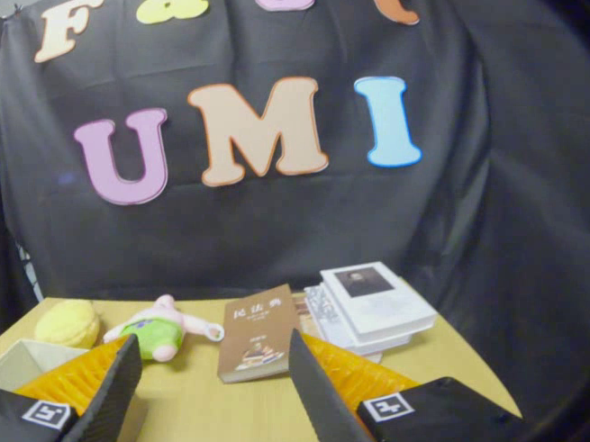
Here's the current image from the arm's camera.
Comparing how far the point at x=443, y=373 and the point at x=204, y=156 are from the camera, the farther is the point at x=204, y=156.
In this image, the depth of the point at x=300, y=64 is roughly 29.3 inches.
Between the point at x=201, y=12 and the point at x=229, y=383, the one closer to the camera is the point at x=229, y=383.
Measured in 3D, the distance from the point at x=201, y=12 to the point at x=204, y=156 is 21.5 inches.
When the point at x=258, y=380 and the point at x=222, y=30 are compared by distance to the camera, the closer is the point at x=258, y=380.
